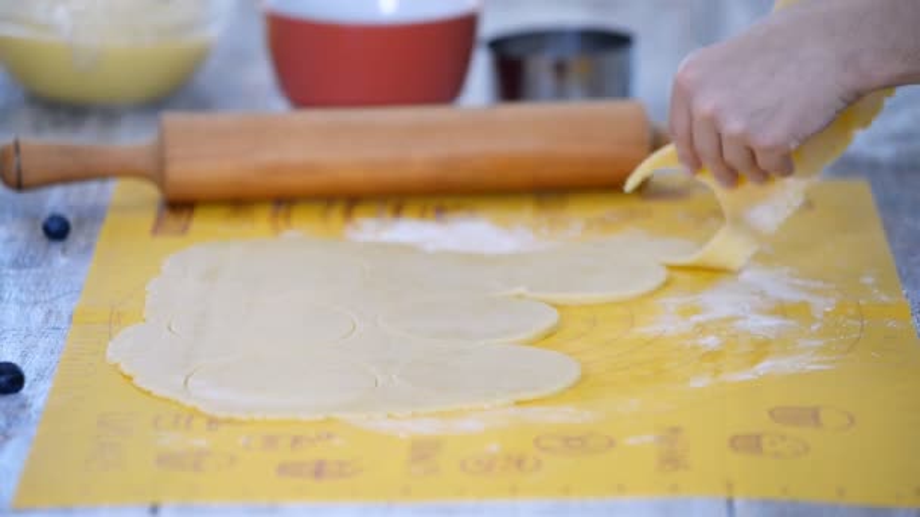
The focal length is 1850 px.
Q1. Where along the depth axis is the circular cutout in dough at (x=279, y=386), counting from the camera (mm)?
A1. 889 mm

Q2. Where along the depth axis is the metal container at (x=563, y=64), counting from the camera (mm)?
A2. 1223 mm

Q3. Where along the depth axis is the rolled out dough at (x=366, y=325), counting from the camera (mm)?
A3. 957 mm

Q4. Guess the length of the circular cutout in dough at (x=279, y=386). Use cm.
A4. 9.0 cm

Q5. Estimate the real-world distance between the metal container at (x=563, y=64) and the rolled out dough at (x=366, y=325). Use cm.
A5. 33.3 cm

